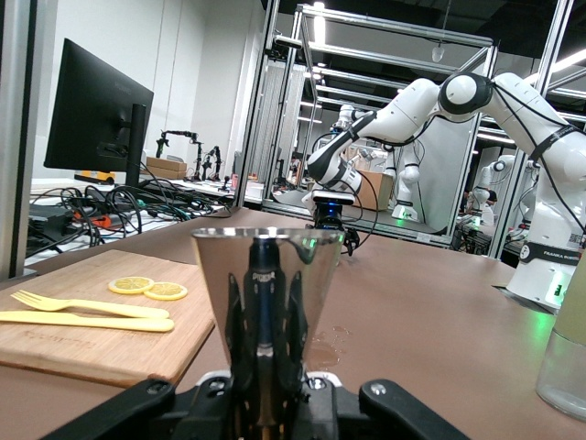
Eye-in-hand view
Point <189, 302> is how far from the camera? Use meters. 0.465 m
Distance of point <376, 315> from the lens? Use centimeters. 59.9 cm
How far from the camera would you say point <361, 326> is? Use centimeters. 54.2 cm
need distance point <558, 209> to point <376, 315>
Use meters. 0.558 m
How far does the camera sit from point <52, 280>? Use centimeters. 45.0 cm
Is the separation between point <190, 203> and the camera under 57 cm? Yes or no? no
